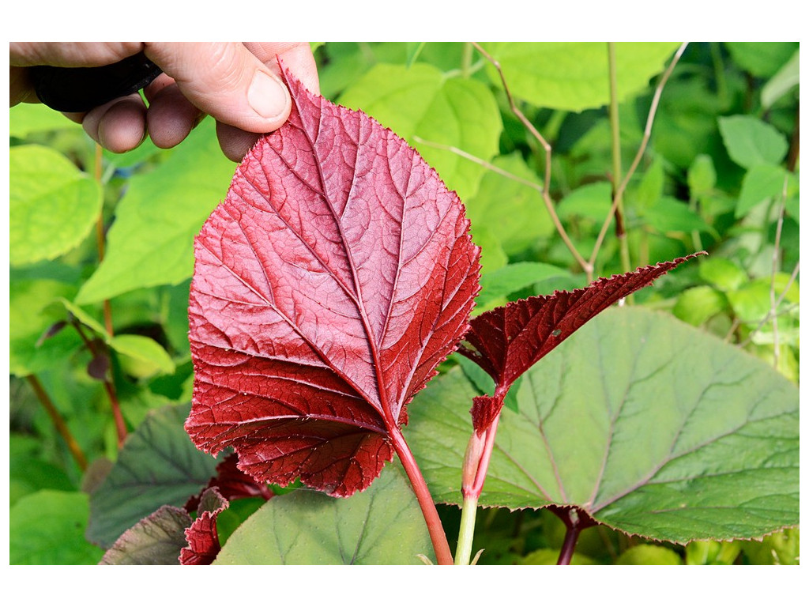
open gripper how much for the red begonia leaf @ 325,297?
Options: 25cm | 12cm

12cm

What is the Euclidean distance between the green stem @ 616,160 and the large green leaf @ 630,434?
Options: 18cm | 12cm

18cm

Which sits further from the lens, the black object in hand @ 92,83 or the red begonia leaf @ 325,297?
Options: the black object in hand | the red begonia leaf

the black object in hand

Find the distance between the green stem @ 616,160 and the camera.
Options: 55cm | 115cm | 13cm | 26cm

55cm

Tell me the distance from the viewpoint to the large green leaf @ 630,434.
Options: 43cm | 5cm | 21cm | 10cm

43cm

